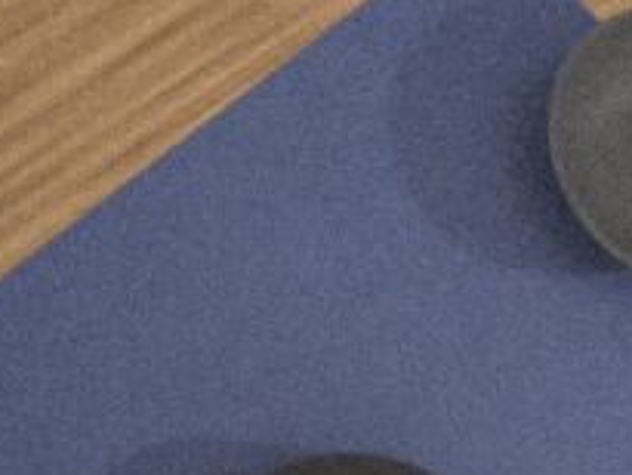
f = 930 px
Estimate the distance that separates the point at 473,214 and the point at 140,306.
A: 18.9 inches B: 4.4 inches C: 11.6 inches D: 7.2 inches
B
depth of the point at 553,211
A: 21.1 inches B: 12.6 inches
B
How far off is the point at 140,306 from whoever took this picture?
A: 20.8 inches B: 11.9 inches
B
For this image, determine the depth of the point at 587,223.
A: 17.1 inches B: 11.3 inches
B
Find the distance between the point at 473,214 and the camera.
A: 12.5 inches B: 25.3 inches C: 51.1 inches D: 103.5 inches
A
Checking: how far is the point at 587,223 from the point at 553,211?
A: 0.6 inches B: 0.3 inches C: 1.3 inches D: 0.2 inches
C
